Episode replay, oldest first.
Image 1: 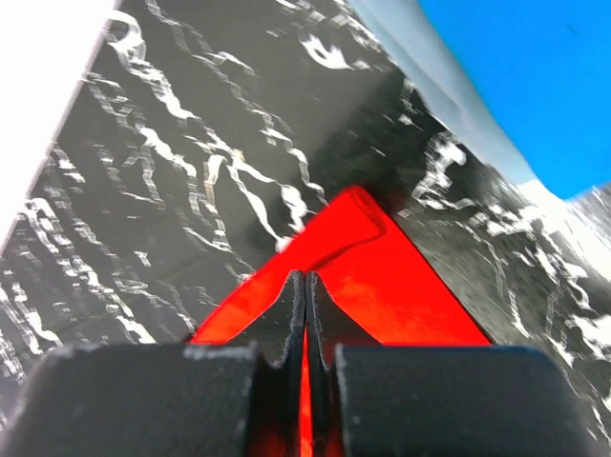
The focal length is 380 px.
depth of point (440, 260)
approximately 216 millimeters
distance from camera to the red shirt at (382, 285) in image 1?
approximately 234 millimeters
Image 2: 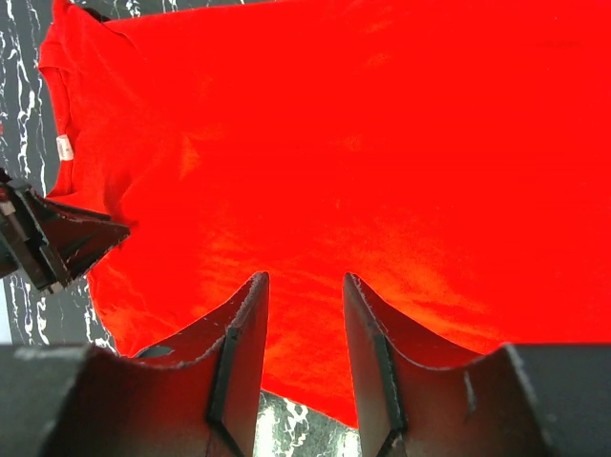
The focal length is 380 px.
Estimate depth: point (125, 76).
approximately 363 millimeters
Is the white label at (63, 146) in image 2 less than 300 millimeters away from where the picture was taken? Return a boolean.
false
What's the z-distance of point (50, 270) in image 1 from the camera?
approximately 387 millimeters
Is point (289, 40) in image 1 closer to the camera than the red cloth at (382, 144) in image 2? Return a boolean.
true
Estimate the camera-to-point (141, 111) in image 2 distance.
approximately 363 millimeters
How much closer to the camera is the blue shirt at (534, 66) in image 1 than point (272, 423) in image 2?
251 millimeters
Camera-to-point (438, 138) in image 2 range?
approximately 244 millimeters
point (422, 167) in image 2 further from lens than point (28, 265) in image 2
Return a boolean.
false
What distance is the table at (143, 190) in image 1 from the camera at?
approximately 298 millimeters
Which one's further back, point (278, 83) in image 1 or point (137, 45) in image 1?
point (137, 45) in image 1
